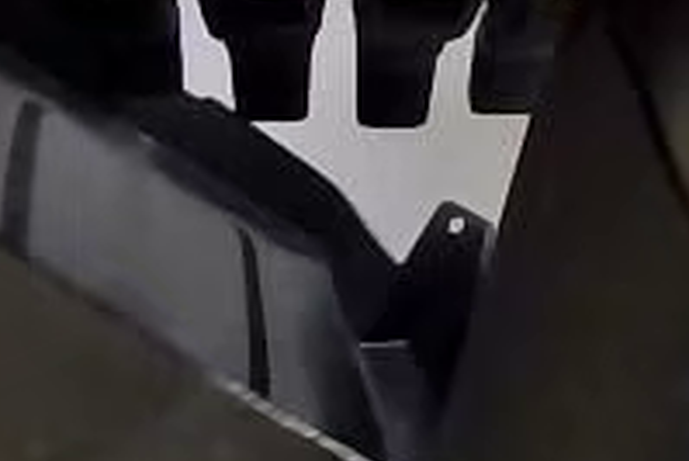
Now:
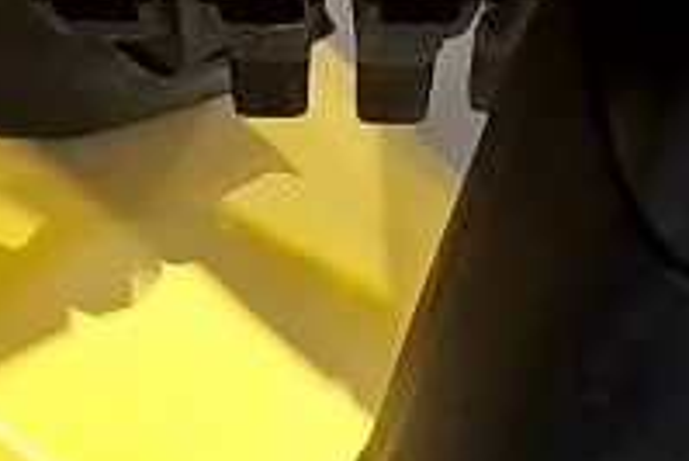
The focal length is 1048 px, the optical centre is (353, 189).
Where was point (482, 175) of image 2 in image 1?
on the gripper
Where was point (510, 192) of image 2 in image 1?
on the gripper
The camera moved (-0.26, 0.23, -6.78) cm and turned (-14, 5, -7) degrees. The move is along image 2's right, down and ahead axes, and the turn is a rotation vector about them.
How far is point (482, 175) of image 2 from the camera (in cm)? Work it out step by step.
In image 1: it moves with the camera, so can't triangulate
Depth ≈ 6.7 cm
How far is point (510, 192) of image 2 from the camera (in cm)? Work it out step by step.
In image 1: it moves with the camera, so can't triangulate
Depth ≈ 6.4 cm
